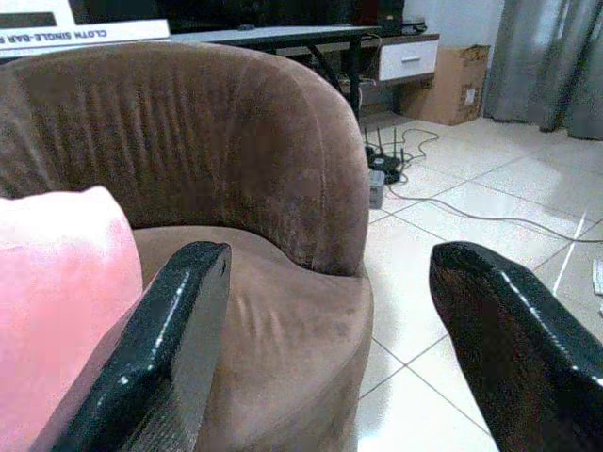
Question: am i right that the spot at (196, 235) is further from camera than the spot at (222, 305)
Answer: yes

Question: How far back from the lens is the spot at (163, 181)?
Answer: The spot at (163, 181) sits about 30.4 in away.

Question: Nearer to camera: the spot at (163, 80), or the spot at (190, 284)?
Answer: The spot at (190, 284) is nearer.

